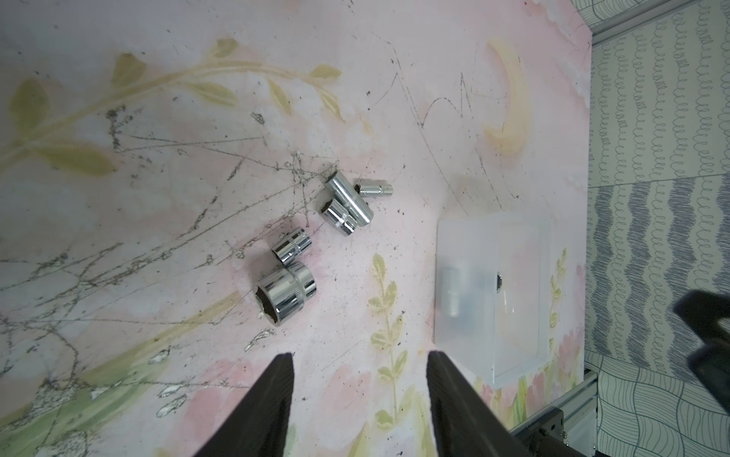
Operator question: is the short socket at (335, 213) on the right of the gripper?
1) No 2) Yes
1) No
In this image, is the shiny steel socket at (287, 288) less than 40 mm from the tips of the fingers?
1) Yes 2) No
2) No
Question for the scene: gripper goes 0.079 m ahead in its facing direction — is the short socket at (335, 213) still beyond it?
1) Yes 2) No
1) Yes
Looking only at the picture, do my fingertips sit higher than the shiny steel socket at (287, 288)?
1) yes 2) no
2) no
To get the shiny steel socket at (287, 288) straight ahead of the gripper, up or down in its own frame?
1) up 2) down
2) down
